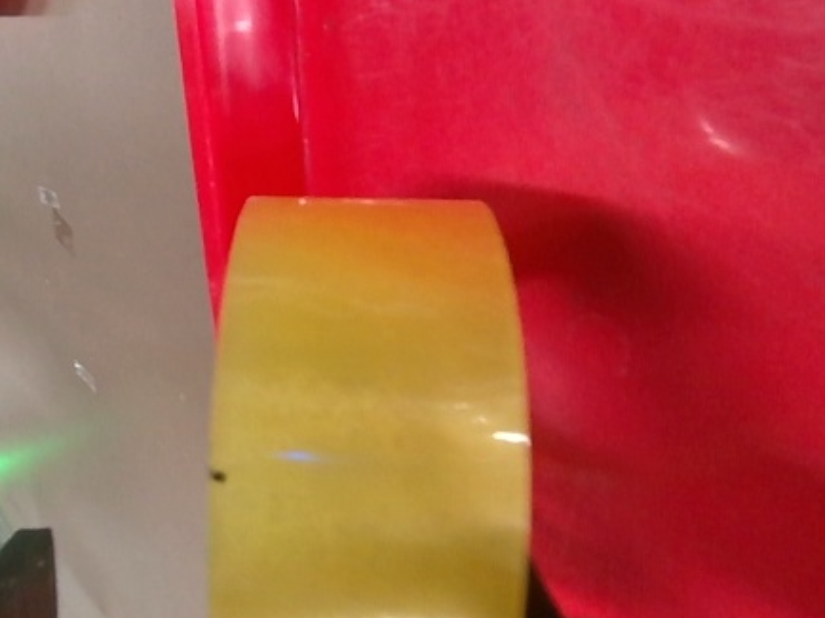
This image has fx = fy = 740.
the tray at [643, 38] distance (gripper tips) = 13 centimetres
